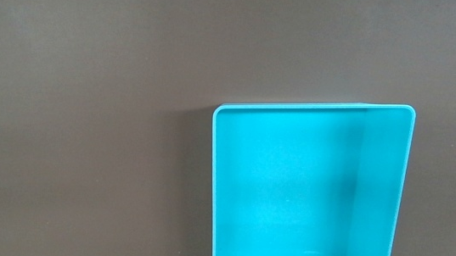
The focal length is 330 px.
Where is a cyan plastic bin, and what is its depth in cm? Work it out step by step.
Pixel: (308, 175)
Edges: (213, 214), (396, 214)
Size in pixels = 396 - 213 = 183 px
Physical size ≈ 26.0 cm
Distance = focal length × physical size / size in pixels = 330 × 26.0 / 183 = 46.9 cm
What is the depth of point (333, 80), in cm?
47.9
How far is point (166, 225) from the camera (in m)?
0.54
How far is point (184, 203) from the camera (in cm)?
53.2
